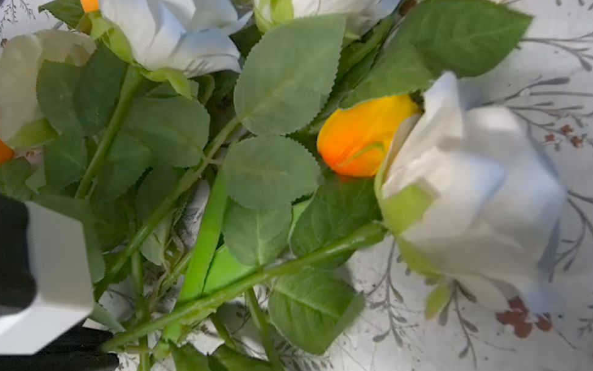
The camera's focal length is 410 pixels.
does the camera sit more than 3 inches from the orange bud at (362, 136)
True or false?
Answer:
True.
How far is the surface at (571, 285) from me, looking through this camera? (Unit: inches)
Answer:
About 6.1 inches.
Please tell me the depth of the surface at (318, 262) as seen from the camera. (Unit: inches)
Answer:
About 6.8 inches.
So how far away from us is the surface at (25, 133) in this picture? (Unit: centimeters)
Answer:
About 27.1 centimeters.
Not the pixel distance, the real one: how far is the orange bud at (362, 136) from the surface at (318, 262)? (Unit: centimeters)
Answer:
About 5.3 centimeters.
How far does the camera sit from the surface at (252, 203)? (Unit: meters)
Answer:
About 0.188 meters.
